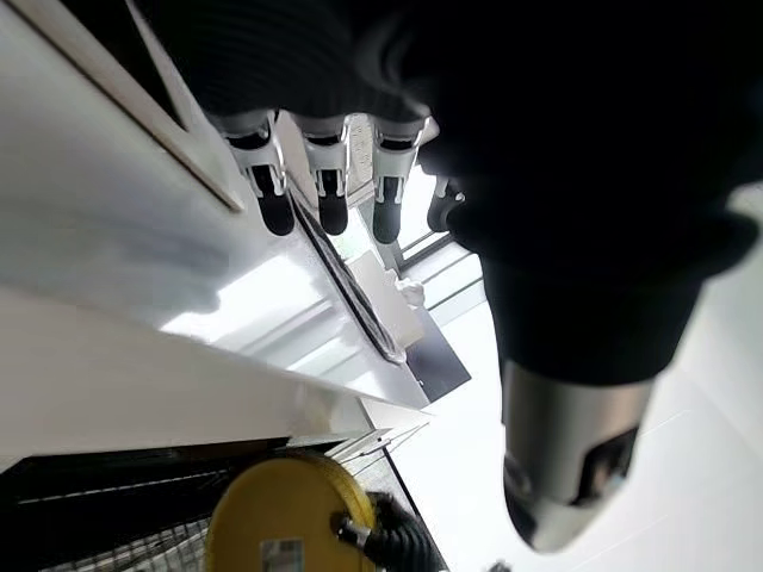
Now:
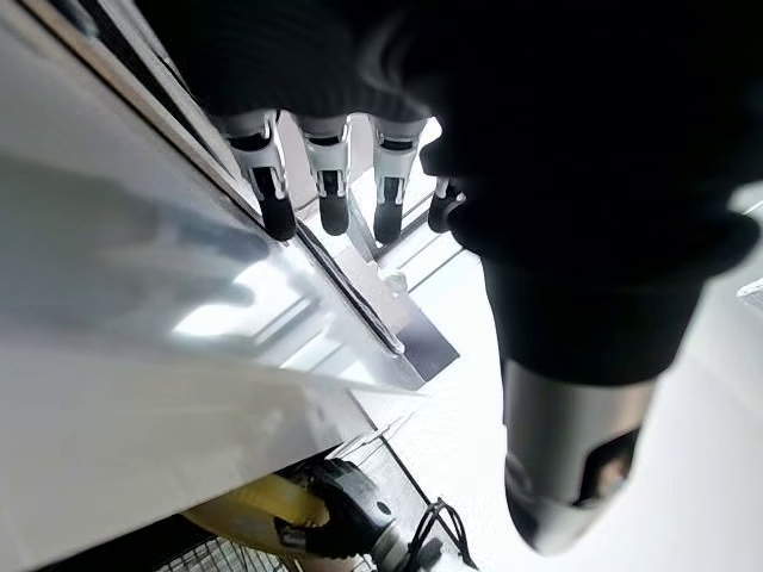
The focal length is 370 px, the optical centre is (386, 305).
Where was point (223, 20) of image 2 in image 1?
on the gripper
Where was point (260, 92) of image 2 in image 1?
on the gripper
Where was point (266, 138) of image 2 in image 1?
on the gripper
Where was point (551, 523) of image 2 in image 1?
on the gripper
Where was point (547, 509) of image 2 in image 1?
on the gripper
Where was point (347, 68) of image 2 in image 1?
on the gripper
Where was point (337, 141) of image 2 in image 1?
on the gripper
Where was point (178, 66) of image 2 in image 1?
on the gripper
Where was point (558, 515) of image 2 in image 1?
on the gripper
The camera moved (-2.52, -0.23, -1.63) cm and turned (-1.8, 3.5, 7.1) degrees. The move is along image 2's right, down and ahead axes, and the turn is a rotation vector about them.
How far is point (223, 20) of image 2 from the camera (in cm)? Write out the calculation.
Same point in image 1: it moves with the camera, so can't triangulate
Estimated depth ≈ 6.3 cm
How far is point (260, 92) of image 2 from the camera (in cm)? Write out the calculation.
Same point in image 1: it moves with the camera, so can't triangulate
Estimated depth ≈ 8.2 cm
